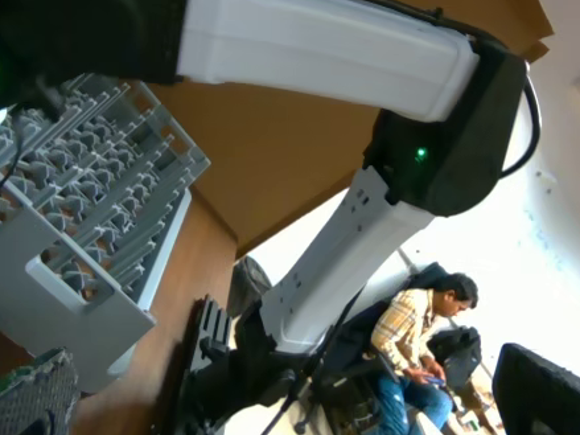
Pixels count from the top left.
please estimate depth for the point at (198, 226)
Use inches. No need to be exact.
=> The camera sees the point at (198, 226) at a depth of 33 in.
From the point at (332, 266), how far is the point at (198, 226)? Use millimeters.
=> Straight-line distance, the point at (332, 266) to the point at (198, 226): 506 mm.
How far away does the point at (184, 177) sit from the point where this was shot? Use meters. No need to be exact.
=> The z-distance from the camera to the point at (184, 177) is 0.69 m.
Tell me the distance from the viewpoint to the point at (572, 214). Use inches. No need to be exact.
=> The distance between the lens and the point at (572, 214) is 100 in.
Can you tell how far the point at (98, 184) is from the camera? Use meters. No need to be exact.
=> The camera sees the point at (98, 184) at a depth of 0.52 m.
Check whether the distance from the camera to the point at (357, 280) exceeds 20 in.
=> No
